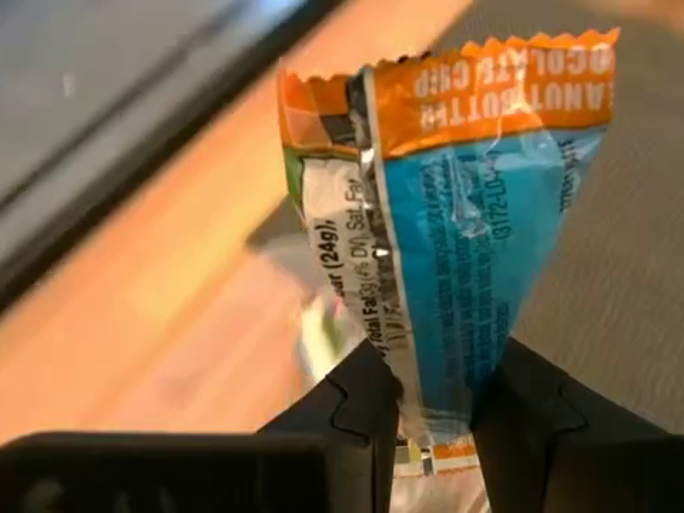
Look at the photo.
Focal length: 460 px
Operator: The surface at (x=71, y=385) or the blue-and-orange wrapper at (x=463, y=234), farther from camera?
Robot: Looks like the surface at (x=71, y=385).
Operator: The surface at (x=153, y=271) or the surface at (x=545, y=406), farther from camera?
Robot: Looks like the surface at (x=153, y=271).
Operator: The surface at (x=265, y=39) or the surface at (x=200, y=334), farther from camera?
Robot: Looks like the surface at (x=265, y=39).
Operator: How far do you reckon the surface at (x=44, y=337) is from the blue-and-orange wrapper at (x=463, y=234)? Measure in cm.
Robot: I get 34.2 centimetres.
Operator: More than 70 centimetres between the camera and the surface at (x=44, y=337)?
Robot: no
Operator: Measure the straight-line distance from the surface at (x=71, y=385) to the surface at (x=545, y=406). Measure in cm.
Robot: Straight line: 31.2 centimetres.
